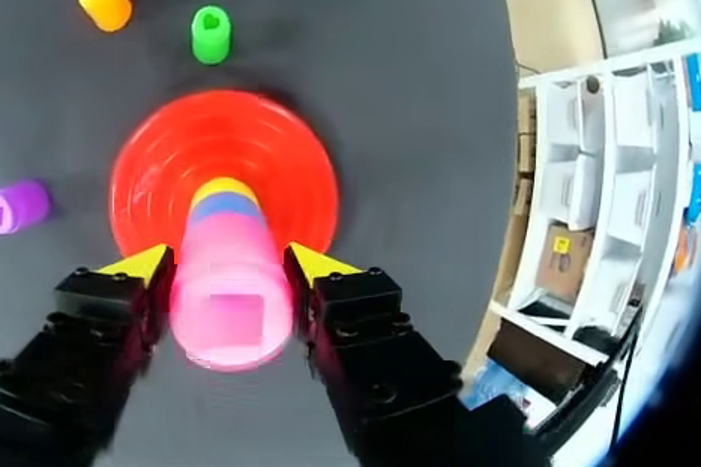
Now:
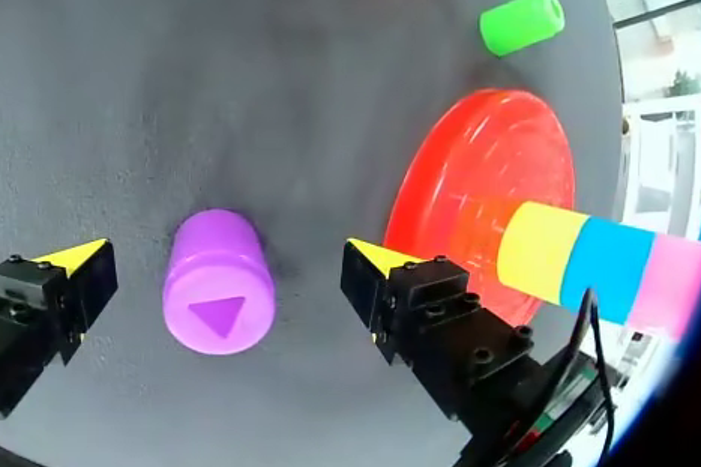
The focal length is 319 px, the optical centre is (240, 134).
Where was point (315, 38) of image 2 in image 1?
[67, 93]
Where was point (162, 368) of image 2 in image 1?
[29, 274]
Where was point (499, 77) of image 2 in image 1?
[211, 83]
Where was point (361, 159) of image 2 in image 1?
[93, 155]
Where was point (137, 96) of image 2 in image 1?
[2, 135]
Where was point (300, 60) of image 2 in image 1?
[60, 107]
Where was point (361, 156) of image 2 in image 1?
[93, 153]
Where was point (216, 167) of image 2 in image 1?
[32, 163]
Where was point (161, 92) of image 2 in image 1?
[10, 132]
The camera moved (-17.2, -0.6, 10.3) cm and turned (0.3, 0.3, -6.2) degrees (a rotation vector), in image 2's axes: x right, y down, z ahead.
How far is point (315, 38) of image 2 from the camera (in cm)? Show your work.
In image 1: (67, 93)
Lens distortion: too large to triangulate
Depth: about 13.0 cm
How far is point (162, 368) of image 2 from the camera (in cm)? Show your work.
In image 1: (29, 274)
Lens distortion: too large to triangulate
Depth: about 12.2 cm
